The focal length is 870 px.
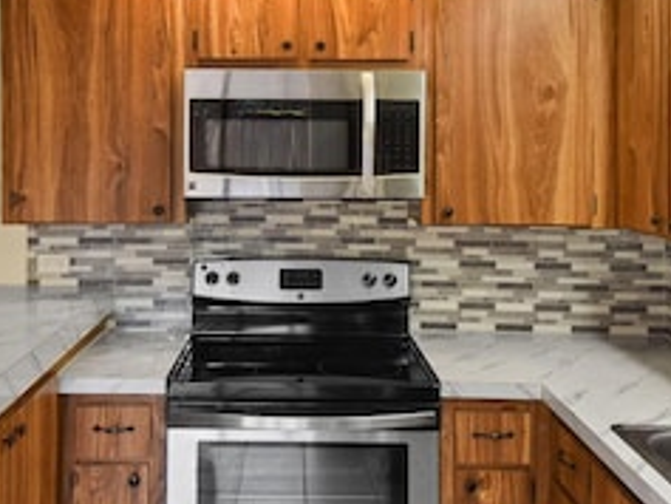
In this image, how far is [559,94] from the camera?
8.96ft

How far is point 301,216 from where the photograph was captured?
2990mm

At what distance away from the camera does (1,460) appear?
6.31 ft

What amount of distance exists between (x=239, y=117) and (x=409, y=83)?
1.73 feet

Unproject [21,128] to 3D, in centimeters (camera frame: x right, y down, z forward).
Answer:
(-99, -39, 264)

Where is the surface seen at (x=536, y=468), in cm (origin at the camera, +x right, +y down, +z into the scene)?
(54, 58, 248)

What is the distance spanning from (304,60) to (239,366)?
3.13 feet

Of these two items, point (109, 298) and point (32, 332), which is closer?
point (32, 332)

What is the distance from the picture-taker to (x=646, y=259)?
3.03m

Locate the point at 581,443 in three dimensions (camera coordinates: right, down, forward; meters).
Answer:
(0.58, 0.45, 2.19)

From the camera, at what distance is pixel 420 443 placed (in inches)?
95.0

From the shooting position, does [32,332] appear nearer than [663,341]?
Yes

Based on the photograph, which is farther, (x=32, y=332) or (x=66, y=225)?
(x=66, y=225)

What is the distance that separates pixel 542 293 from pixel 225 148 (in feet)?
3.99

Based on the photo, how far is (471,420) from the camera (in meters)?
2.46

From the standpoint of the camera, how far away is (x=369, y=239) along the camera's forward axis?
301cm

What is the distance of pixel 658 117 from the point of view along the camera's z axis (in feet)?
7.97

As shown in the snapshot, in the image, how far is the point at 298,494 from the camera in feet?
7.88

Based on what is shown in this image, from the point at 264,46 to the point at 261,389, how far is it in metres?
1.04

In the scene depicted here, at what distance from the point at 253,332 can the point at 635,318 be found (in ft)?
4.25

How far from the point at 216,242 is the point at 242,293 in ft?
0.76
